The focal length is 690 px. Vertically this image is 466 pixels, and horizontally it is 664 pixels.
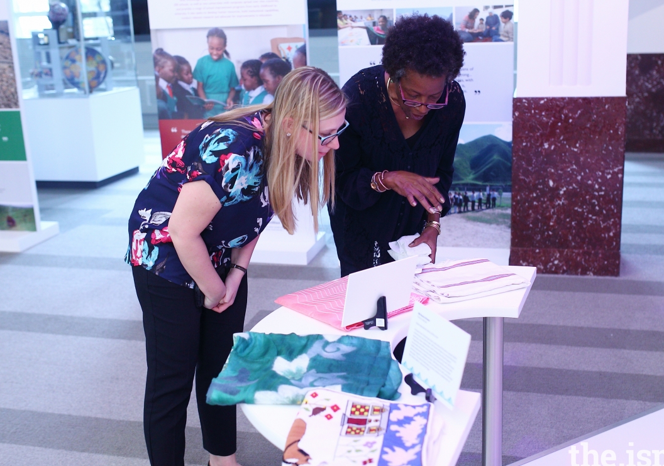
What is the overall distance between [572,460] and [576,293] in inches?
67.1

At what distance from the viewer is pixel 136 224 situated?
1.84 m

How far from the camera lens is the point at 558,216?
13.4 feet

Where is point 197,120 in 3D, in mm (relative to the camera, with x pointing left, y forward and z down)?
(874, 4522, -732)

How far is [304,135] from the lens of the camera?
1.71 metres

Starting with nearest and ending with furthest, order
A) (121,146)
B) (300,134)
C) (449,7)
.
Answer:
(300,134) → (449,7) → (121,146)

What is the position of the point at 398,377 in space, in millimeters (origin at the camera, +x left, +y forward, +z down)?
(-141, 1485, 307)

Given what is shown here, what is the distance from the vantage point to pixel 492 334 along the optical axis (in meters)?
1.99

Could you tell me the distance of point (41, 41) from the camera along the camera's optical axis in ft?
20.9

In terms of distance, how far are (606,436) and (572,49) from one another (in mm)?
2224

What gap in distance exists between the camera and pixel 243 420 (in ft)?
9.18

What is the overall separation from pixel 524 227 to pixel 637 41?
4.45 metres

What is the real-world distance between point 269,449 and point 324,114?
1397 mm

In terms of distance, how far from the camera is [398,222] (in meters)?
2.27

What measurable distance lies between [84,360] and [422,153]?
205cm

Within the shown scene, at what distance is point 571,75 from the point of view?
3857 millimetres

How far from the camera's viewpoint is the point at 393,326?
1719mm

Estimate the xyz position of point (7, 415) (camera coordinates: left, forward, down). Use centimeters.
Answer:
(133, 288, 75)

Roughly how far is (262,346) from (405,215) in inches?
32.4

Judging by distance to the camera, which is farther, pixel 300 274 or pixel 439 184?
pixel 300 274

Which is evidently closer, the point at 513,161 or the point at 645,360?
the point at 645,360

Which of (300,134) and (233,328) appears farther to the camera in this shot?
(233,328)

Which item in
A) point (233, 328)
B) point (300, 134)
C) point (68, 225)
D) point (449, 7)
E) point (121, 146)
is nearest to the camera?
point (300, 134)
